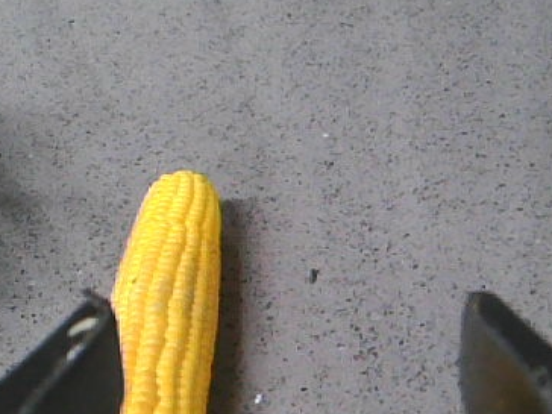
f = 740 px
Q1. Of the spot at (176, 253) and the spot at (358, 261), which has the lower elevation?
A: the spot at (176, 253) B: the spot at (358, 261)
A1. B

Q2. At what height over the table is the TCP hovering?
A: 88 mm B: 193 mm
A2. B

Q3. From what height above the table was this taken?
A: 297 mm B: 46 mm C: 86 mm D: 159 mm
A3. A

